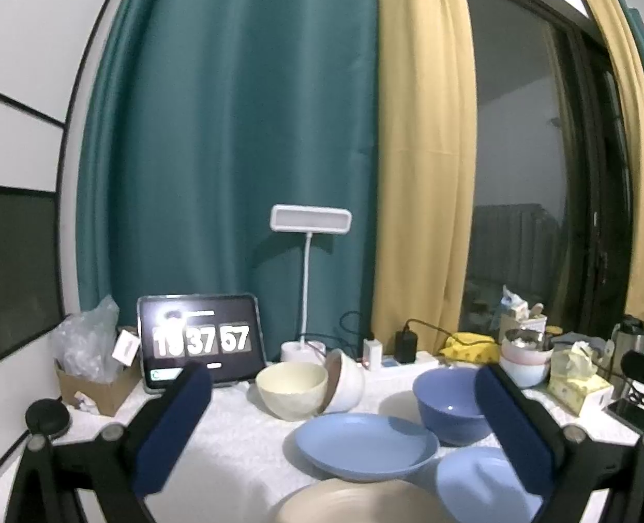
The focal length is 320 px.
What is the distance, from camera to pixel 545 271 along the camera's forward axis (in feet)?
3.918

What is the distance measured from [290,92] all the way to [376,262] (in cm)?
39.4

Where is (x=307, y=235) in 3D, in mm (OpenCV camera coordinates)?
(-26, -48, 577)

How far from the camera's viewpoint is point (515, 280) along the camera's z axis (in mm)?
1144

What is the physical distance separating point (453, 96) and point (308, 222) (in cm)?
42.6

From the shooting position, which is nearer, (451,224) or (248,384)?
(248,384)

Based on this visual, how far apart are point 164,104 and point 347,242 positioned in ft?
1.573

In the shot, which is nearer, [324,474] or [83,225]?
[324,474]

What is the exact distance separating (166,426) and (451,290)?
0.697 meters

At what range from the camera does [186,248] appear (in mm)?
591

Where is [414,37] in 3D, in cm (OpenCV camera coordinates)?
(19.0, -48.9, 54.4)

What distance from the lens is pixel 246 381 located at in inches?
22.00

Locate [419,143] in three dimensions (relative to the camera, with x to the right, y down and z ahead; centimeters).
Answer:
(19.1, -23.8, 58.4)

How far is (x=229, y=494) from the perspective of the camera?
0.943ft

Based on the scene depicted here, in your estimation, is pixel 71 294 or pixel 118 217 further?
pixel 118 217

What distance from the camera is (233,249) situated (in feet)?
2.067

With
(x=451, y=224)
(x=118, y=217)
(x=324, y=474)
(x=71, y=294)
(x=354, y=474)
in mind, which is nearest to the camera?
(x=354, y=474)

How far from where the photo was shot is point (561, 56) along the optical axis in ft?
3.243

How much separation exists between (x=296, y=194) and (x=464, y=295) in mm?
703

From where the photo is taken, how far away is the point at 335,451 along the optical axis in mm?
374

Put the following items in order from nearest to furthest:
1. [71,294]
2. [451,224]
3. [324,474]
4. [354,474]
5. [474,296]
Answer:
[354,474]
[324,474]
[71,294]
[451,224]
[474,296]

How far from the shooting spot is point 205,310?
1.864ft

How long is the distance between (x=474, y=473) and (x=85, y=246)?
74.6 cm
